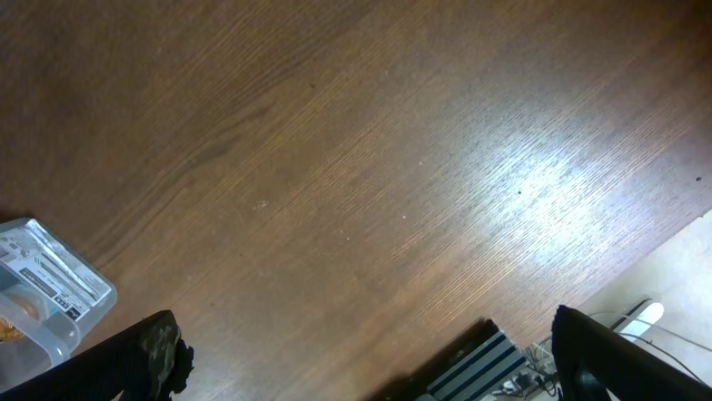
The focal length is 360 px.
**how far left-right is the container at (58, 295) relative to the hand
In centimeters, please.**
Left 24.0 centimeters.

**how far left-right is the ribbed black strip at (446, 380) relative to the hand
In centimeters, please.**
Right 10.2 centimeters.

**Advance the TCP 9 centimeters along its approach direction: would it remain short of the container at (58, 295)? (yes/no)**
Yes.

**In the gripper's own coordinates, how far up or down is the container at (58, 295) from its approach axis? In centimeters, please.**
Down 12.0 centimeters.

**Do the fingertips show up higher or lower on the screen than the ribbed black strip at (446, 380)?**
Higher.

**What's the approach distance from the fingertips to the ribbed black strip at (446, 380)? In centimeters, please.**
Around 20.5 centimeters.

